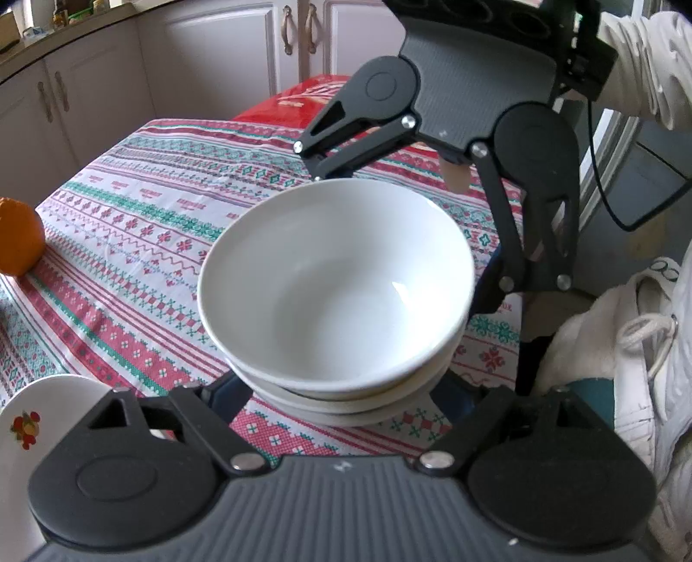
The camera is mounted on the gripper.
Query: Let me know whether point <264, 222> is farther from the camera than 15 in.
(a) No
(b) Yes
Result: (a) No
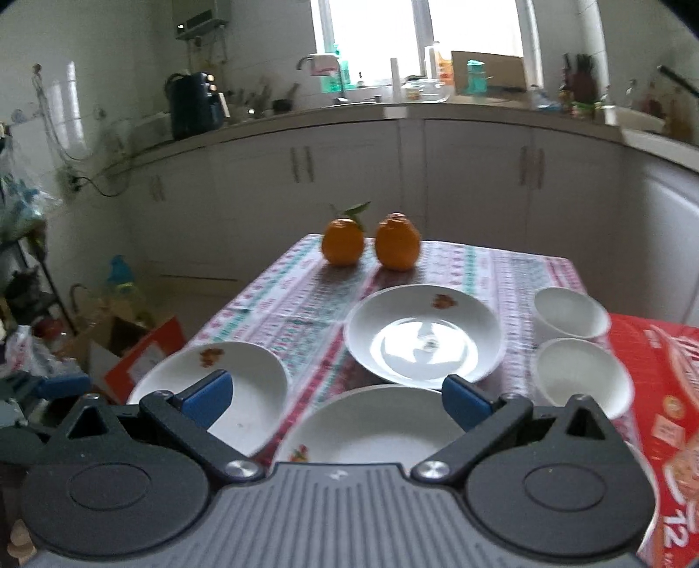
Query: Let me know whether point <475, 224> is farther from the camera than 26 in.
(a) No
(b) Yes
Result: (b) Yes
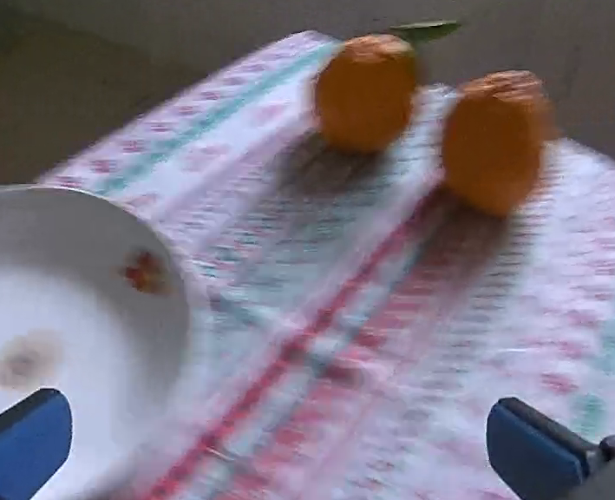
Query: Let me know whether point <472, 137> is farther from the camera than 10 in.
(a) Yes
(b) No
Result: (a) Yes
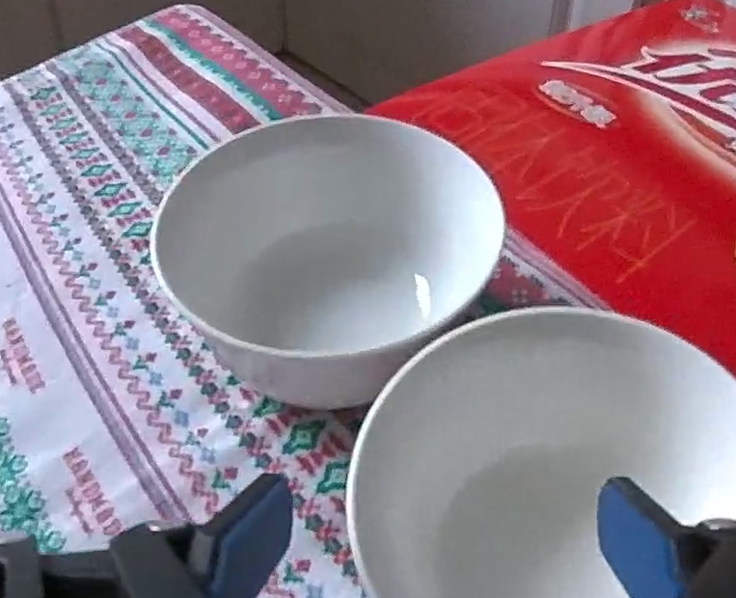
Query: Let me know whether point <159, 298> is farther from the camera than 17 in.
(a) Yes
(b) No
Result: (b) No
